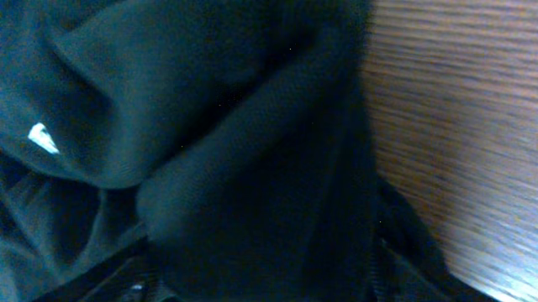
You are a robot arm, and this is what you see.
lateral move to align with the little white logo	left by 111 millimeters
remaining stroke from the fingertips to the little white logo	50 millimeters
